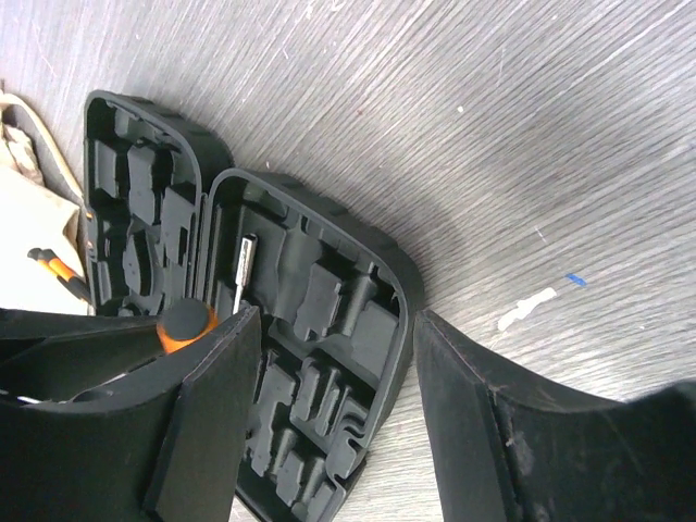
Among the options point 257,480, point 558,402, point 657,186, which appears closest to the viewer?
point 558,402

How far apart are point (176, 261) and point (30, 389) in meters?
0.138

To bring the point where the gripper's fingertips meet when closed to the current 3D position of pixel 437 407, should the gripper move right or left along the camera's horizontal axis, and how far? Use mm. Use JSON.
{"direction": "right", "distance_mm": 27}

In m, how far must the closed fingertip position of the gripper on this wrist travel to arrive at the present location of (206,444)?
0.067

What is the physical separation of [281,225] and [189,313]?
0.084 metres

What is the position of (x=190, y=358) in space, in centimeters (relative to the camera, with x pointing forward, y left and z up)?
(9.7, 3.5, -2.1)

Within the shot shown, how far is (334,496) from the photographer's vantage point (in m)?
0.263

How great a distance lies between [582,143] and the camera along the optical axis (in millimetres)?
159

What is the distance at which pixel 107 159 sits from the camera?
0.324 m

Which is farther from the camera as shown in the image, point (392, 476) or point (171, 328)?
point (392, 476)

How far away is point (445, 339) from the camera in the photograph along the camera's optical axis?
110 millimetres

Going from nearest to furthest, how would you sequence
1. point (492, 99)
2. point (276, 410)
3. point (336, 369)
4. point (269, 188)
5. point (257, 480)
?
point (492, 99)
point (269, 188)
point (336, 369)
point (276, 410)
point (257, 480)

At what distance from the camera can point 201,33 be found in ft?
0.872

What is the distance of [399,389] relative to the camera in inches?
9.12

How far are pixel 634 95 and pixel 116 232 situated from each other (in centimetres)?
36.8

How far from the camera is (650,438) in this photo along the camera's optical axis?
0.132ft

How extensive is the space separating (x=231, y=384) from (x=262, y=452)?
0.224 metres

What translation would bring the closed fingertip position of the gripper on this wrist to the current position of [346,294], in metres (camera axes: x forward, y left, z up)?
(0.074, -0.004, 0.003)

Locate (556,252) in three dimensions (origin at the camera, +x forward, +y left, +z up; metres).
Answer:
(0.175, -0.088, 0.005)

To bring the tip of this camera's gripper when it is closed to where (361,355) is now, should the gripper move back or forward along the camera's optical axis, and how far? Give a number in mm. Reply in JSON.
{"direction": "forward", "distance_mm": 71}

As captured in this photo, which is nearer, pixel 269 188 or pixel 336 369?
pixel 269 188

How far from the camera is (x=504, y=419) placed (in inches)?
2.64

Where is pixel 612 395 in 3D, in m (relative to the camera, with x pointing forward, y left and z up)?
(0.177, -0.113, -0.054)

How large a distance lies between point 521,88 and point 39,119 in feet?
1.592

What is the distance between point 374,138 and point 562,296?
0.371ft

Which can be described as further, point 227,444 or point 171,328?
point 171,328

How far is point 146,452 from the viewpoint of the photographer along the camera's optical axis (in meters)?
0.064
